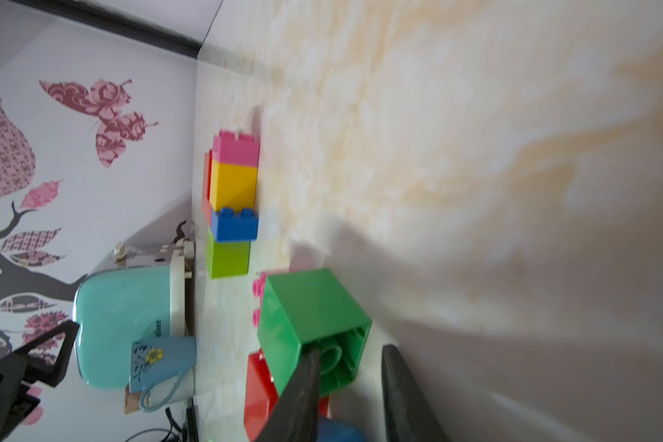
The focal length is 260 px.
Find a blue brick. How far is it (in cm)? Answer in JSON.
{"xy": [233, 228], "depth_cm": 21.4}
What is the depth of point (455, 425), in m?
0.073
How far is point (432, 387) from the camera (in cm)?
7.9
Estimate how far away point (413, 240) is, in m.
0.087
